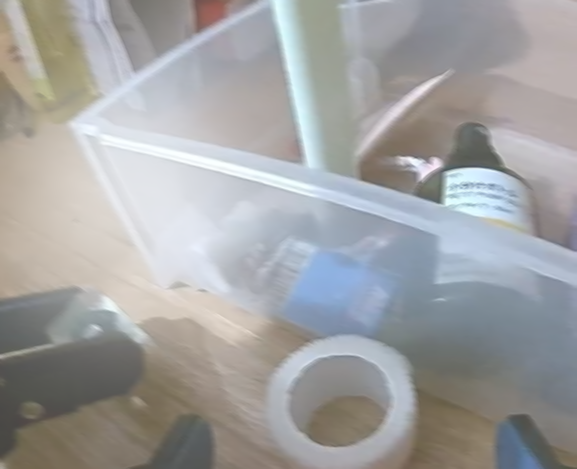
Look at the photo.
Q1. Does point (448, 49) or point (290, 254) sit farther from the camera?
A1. point (448, 49)

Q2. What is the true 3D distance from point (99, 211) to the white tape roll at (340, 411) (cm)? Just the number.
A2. 16.4

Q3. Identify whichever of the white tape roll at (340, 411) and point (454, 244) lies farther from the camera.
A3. white tape roll at (340, 411)

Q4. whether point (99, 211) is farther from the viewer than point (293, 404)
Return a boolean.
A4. True

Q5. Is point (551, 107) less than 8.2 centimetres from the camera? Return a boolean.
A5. False

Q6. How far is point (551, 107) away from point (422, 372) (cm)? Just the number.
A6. 15.0

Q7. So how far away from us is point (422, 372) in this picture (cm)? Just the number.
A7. 12.4

